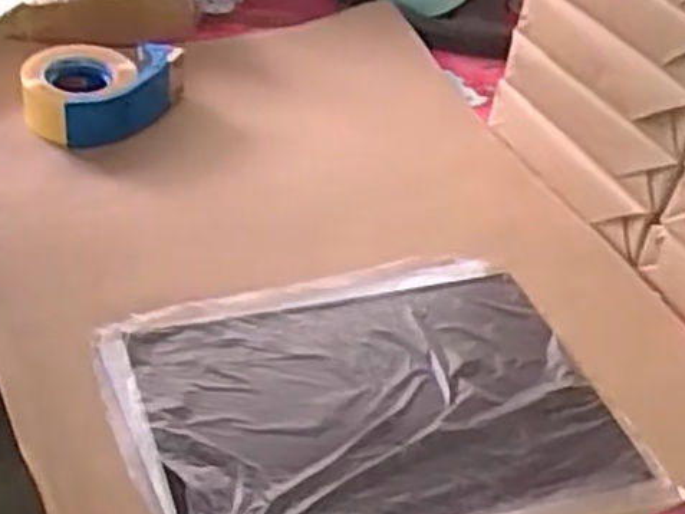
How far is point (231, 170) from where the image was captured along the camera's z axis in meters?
1.052

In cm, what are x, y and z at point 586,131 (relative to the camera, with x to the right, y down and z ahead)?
(24.5, -12.6, 103.7)

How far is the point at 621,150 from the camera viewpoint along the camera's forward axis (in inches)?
39.30

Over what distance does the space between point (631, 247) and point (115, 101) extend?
540 mm

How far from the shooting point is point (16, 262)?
89.6 cm

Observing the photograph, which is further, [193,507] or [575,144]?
[575,144]

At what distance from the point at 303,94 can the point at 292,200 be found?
17.0 centimetres

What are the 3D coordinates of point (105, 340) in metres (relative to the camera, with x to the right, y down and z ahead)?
(-0.199, 0.070, 0.825)

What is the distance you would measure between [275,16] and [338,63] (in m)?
0.158

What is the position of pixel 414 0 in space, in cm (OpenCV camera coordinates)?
(9.0, -32.4, 129.6)

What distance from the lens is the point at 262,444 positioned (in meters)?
0.763

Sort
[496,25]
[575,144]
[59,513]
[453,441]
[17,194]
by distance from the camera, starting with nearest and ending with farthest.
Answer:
[59,513]
[453,441]
[17,194]
[575,144]
[496,25]

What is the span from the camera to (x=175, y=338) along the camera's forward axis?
0.834 meters

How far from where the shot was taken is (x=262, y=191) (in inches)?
40.66

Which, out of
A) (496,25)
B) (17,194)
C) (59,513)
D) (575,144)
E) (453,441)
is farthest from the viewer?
(496,25)

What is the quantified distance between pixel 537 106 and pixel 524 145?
4.4cm

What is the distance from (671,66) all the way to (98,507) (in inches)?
24.63

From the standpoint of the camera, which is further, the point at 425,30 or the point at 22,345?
the point at 425,30

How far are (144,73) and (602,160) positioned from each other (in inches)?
18.69

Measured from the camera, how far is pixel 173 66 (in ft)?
3.540

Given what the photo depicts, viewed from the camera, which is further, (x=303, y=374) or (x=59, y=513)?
(x=303, y=374)

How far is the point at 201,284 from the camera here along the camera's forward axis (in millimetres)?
897

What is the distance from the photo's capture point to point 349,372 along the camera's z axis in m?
0.836
